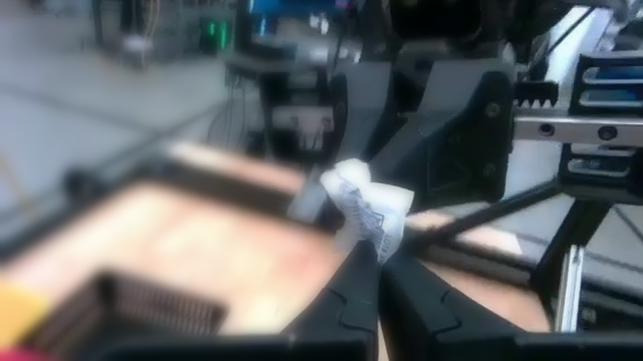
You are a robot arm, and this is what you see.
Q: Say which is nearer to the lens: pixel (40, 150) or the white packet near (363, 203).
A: white packet near (363, 203)
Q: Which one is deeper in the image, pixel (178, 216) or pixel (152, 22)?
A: pixel (152, 22)
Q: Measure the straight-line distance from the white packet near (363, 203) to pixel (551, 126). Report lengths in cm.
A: 9.5
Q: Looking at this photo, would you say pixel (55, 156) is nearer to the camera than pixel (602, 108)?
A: no
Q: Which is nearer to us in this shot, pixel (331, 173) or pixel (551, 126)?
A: pixel (331, 173)
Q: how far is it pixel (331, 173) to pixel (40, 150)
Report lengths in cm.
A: 264.2
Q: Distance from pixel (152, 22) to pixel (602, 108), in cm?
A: 459.3
